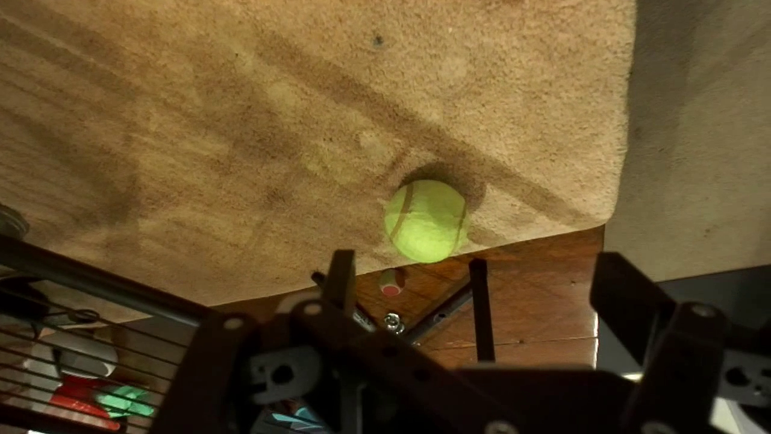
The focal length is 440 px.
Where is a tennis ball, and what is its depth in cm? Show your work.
Pixel: (426, 223)
Opposite edges: (384, 221), (467, 221)
Apparent size = 467 - 384 = 83 px
Real size ≈ 6.0 cm
Distance = focal length · real size / apparent size = 440 · 6.0 / 83 = 31.8 cm
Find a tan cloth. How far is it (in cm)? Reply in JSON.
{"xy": [220, 125], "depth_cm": 32.4}
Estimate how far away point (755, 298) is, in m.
1.49
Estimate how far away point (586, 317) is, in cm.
46.5
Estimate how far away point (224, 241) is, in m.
0.42
